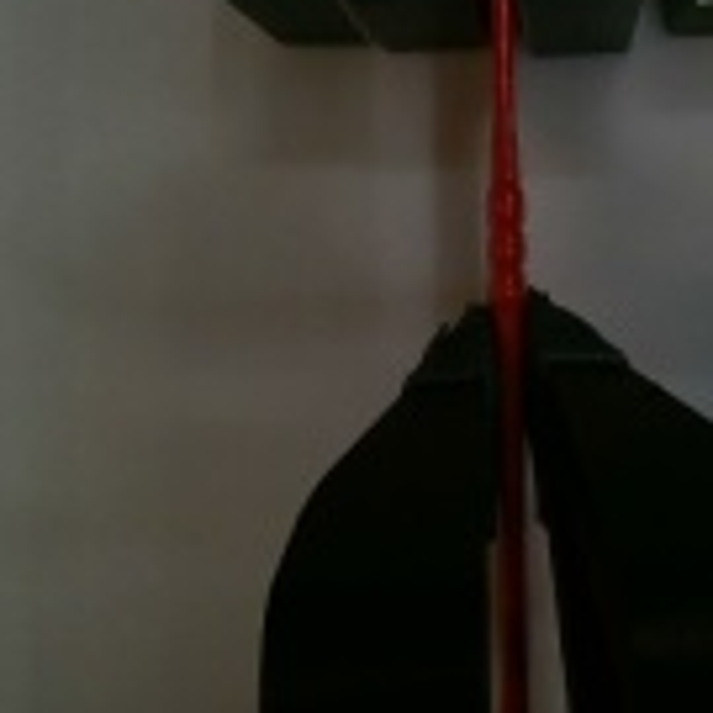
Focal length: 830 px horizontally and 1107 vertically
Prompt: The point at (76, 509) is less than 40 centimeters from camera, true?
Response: yes

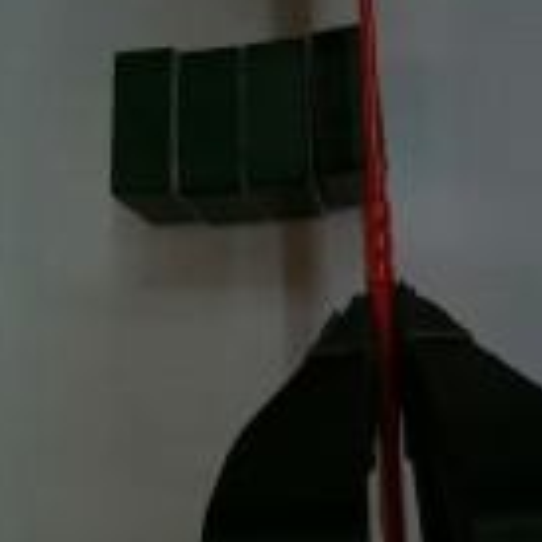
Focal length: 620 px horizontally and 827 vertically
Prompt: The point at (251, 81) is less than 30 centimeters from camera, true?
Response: yes

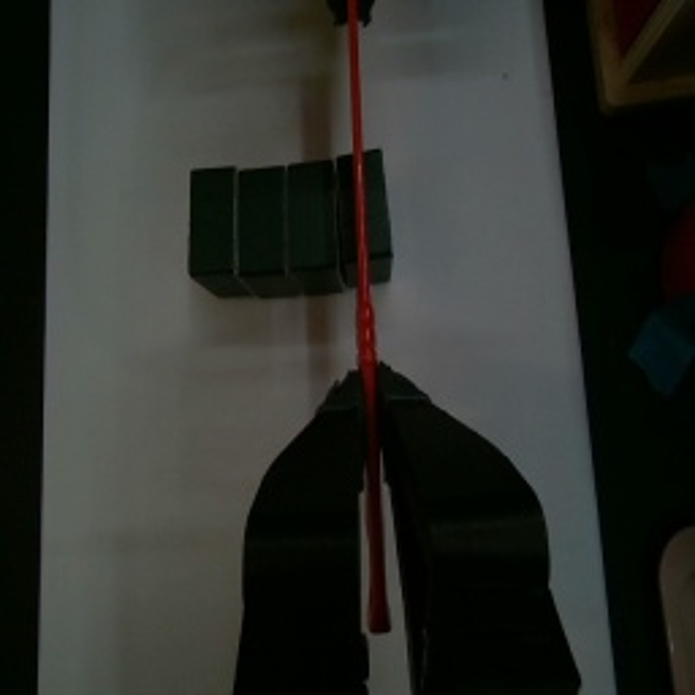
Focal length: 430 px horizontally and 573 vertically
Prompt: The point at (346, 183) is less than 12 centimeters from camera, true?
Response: no

